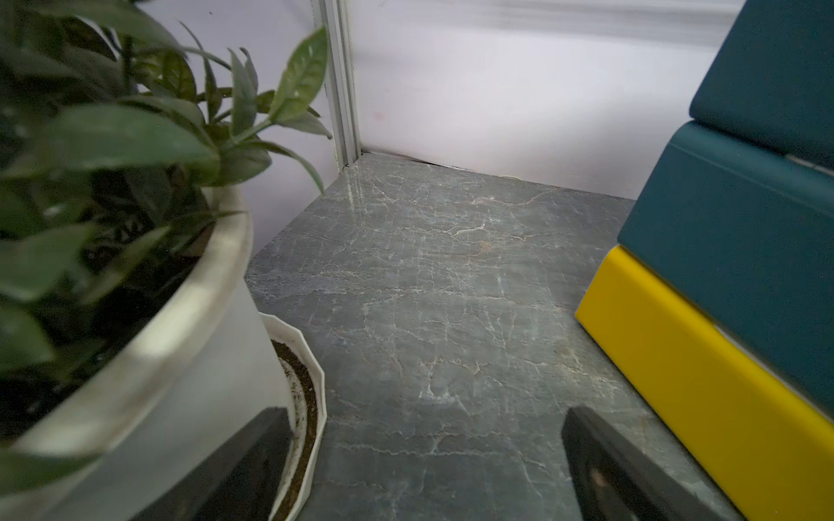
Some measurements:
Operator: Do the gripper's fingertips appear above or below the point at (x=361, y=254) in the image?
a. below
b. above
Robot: a
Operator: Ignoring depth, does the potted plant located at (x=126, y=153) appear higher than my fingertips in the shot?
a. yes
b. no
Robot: a
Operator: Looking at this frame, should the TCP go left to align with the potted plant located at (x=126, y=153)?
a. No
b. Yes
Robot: b
